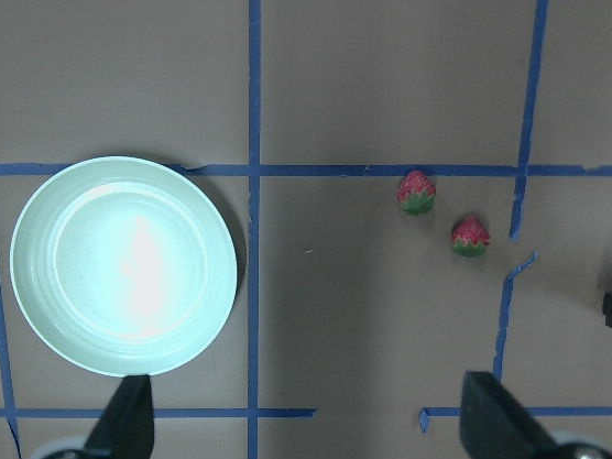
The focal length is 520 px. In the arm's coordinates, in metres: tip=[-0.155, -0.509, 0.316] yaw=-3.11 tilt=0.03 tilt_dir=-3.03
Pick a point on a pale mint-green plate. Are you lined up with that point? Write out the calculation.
Pale mint-green plate: pixel (124, 264)
Where the gripper would land: (278, 235)
Error right in the image ~ -0.138 m
Error up in the image ~ -0.024 m
Image right, in the arm's axes = (cos(yaw), sin(yaw)) = (cos(-3.11), sin(-3.11)) = (-1.000, -0.032)
Image up, in the arm's axes = (-sin(yaw), cos(yaw)) = (0.032, -1.000)
Move = error right * image right + error up * image up = -0.138 * (-1.000, -0.032) + (-0.024) * (0.032, -1.000) = (0.137, 0.028) m
Goal = tip + move = (-0.155, -0.509) + (0.137, 0.028) = (-0.018, -0.481) m
Distance to move = sqrt(0.137**2 + 0.028**2) = 0.140 m
Lined up (within 0.02 m)? 0.140 >= 0.02, so no
